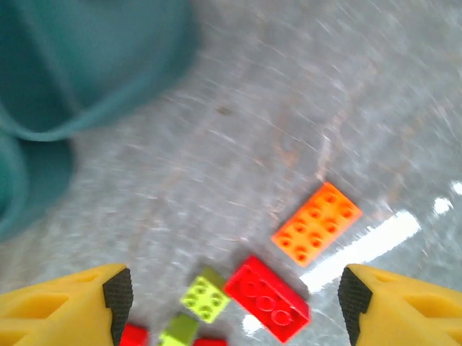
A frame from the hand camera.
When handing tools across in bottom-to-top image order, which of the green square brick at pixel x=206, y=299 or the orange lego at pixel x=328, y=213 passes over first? The green square brick
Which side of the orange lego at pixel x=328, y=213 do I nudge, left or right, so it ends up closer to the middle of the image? Right
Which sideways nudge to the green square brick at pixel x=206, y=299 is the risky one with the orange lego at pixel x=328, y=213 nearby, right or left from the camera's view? Right
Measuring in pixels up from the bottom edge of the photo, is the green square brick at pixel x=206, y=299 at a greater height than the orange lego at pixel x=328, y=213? No
